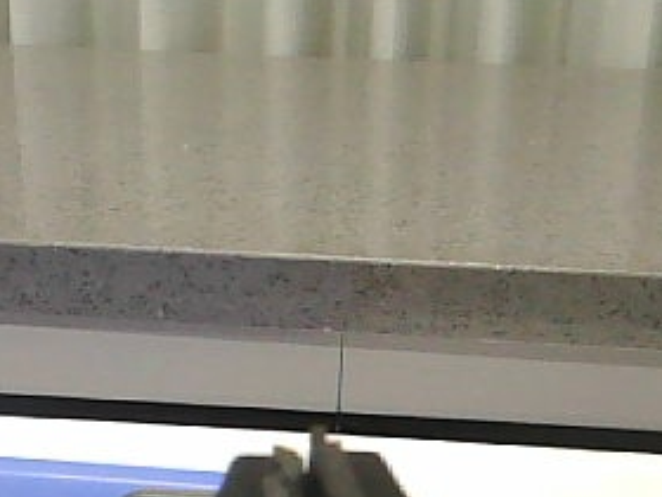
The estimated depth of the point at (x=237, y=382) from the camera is 0.60 m.
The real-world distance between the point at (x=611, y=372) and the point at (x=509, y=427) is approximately 0.06 m.
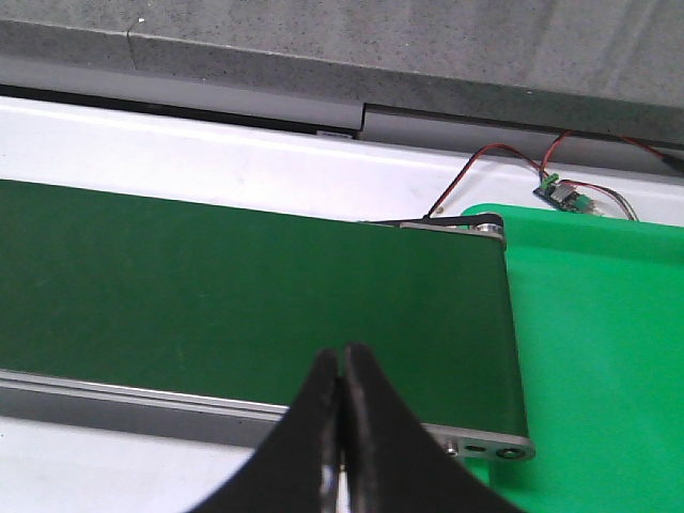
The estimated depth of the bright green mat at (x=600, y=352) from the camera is 0.41 m.
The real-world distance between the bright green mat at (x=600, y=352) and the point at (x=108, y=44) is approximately 0.50 m.
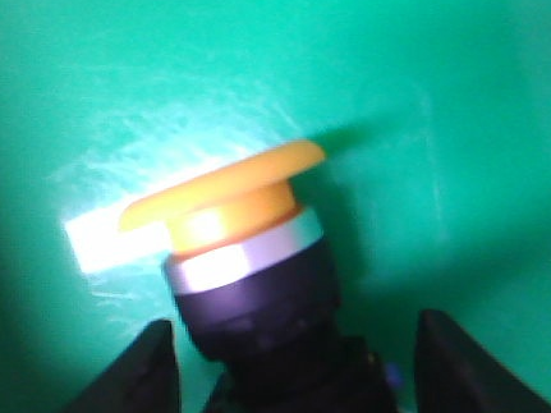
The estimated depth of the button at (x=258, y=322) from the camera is 0.10 m.
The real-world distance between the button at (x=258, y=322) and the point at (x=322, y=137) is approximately 0.05 m.
